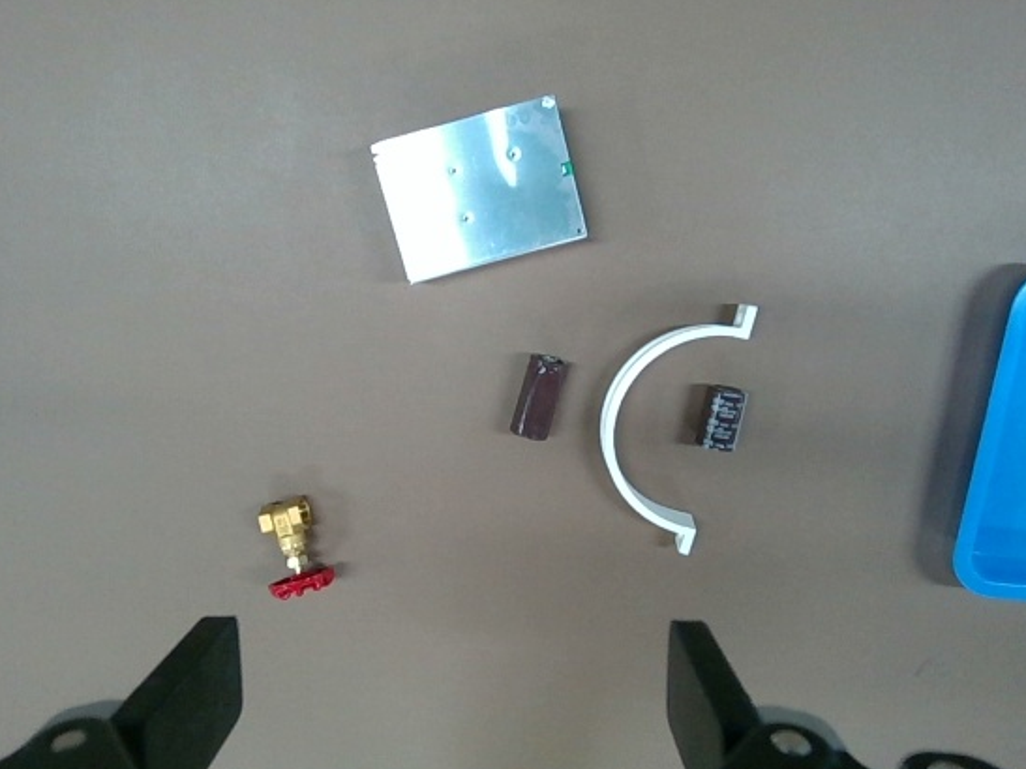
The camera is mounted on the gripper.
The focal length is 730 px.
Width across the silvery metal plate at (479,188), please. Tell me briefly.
Around 12.9 cm, I'd say.
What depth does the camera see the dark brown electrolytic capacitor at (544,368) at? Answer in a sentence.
That's 54.1 cm.
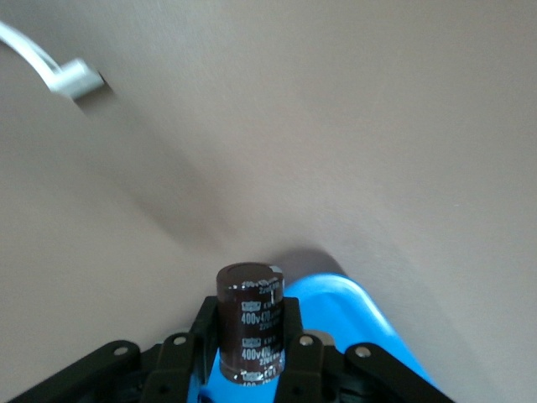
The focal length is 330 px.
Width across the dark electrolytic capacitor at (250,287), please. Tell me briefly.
Around 2.7 cm, I'd say.
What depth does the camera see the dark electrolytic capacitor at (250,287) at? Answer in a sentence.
That's 13.0 cm.
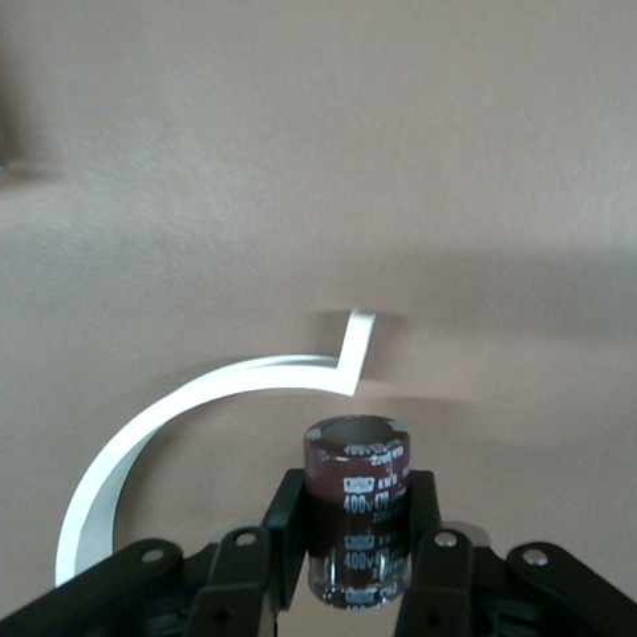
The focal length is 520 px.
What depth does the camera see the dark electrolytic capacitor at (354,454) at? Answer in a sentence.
That's 13.1 cm.
